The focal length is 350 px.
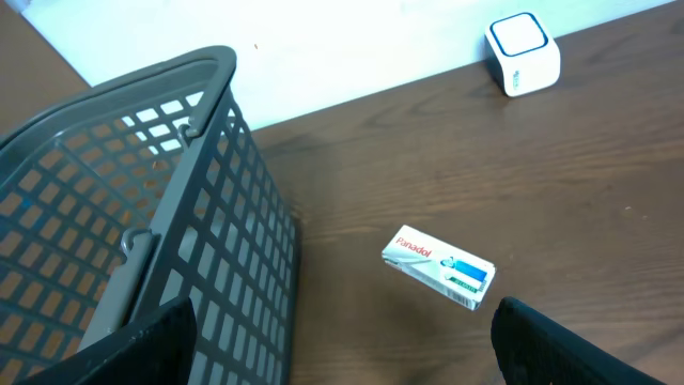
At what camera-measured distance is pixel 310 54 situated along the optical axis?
2.161 feet

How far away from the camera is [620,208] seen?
398mm

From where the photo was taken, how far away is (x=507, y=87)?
1.838 feet

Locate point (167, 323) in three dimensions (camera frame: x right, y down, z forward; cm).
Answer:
(-4.2, 3.1, 8.1)

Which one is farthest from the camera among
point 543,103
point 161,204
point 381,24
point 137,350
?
point 381,24

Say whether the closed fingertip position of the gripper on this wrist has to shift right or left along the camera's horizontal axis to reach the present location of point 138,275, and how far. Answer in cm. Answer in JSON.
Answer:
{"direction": "left", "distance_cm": 10.6}

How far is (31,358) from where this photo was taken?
0.319m

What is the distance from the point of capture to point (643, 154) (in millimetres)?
432

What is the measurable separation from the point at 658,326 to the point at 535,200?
17.3 centimetres

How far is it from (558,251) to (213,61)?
0.424 m

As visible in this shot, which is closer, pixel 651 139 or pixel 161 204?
pixel 161 204

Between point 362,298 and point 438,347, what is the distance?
10.4 centimetres

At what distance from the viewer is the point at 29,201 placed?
362 mm

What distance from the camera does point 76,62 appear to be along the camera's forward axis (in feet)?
2.147

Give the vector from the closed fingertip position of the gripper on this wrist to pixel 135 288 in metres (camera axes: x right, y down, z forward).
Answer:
(-0.104, 0.015, 0.078)

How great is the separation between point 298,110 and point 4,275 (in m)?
0.544

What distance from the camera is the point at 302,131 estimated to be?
71.0 centimetres

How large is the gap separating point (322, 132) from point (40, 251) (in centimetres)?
46.2

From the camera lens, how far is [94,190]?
440mm

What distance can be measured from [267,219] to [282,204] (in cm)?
6.5

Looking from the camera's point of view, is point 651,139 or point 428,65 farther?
point 428,65

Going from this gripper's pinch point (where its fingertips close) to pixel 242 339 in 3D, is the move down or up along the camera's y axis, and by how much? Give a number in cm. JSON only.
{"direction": "down", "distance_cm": 8.6}

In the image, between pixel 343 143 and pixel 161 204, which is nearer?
pixel 161 204

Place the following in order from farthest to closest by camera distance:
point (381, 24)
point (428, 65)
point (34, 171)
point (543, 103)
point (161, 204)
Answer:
point (428, 65)
point (381, 24)
point (543, 103)
point (34, 171)
point (161, 204)

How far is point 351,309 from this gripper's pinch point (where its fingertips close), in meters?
0.345

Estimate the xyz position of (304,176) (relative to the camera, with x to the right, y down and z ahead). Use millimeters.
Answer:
(-71, -27, 614)

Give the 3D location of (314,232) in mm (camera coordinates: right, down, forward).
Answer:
(-44, 60, 521)
